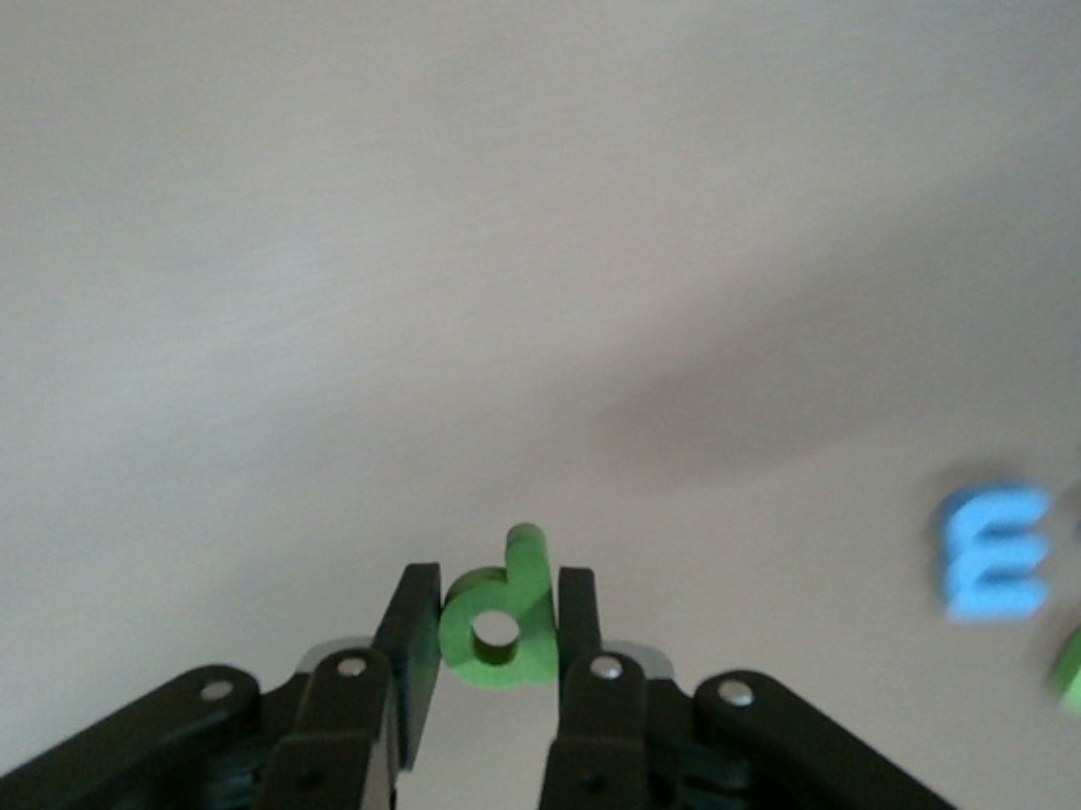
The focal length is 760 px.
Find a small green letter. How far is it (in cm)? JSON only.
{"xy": [519, 587], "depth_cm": 15.1}
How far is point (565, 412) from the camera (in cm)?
21.8
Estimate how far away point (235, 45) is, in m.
0.204
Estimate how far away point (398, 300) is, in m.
0.216
